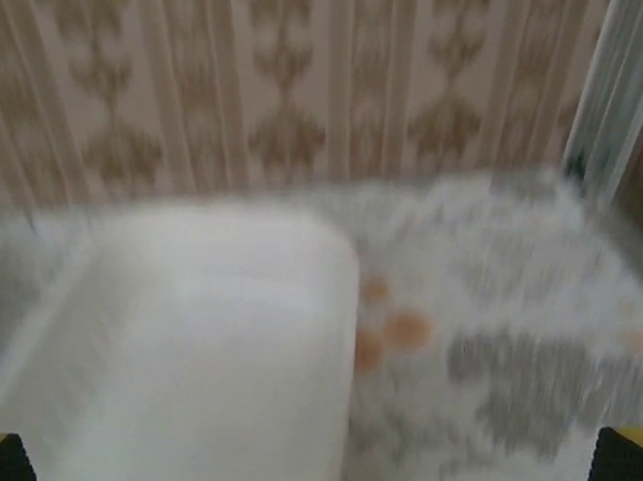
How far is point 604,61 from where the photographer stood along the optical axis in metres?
0.485

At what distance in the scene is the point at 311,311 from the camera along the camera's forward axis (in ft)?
1.204

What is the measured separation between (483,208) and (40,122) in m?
0.364

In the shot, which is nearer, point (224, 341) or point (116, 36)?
point (224, 341)

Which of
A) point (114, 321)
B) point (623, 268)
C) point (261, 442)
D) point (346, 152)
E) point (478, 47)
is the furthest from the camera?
point (346, 152)

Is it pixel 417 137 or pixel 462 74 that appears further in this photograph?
pixel 417 137

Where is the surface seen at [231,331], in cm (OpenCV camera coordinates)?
(-5.7, 5.8, 36.5)

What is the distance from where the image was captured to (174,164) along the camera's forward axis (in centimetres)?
49.7

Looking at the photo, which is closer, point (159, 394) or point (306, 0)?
point (159, 394)

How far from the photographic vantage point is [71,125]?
46.0 centimetres

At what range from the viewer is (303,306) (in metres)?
0.370

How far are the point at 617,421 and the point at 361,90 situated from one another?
0.306 meters

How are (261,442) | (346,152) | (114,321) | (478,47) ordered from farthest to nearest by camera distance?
(346,152)
(478,47)
(114,321)
(261,442)

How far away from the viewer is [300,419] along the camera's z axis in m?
0.319

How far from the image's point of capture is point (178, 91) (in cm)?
45.6

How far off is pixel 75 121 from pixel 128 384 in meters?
0.235

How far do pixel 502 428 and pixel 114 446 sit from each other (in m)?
0.212

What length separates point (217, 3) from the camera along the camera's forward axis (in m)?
0.419

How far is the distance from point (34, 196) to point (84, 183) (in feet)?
0.151

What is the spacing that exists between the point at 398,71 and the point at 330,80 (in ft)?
0.185

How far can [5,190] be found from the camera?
1.599 feet

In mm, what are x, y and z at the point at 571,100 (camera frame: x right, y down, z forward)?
(224, -126, 519)

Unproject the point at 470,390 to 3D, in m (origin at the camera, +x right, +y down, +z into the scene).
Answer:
(0.087, 0.088, 0.337)
